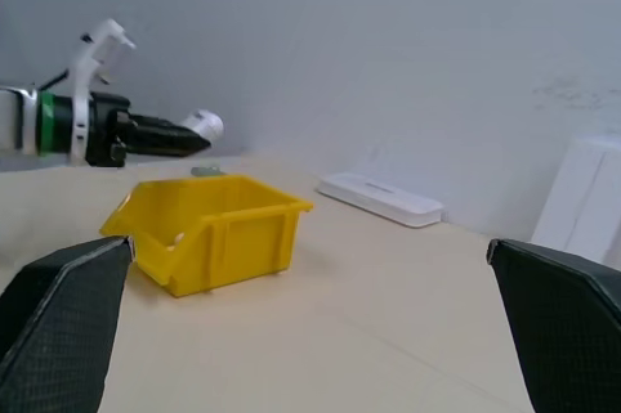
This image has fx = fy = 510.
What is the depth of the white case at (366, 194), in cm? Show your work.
Physical span ≈ 20.0 cm
Edges: (322, 179), (439, 219)
Span in pixels = sqrt((439 - 322)^2 + (219 - 179)^2) = 124 px
Distance from the camera = focal length * physical span / span in pixels = 510 * 20.0 / 124 = 82.3 cm
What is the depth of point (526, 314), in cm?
8.7
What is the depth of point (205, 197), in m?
0.570
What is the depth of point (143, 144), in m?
0.441
